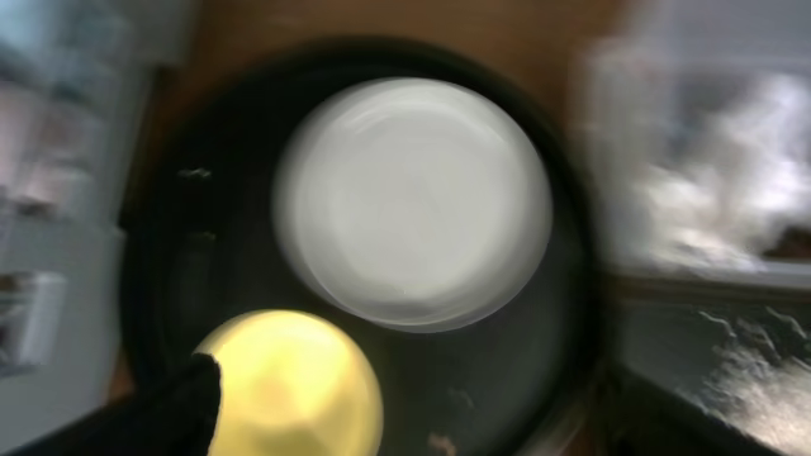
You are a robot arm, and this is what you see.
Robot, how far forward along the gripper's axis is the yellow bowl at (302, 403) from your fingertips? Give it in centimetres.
Roughly 13.4 centimetres.
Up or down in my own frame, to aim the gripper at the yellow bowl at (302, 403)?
Down.
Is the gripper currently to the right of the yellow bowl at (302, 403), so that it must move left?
Yep.
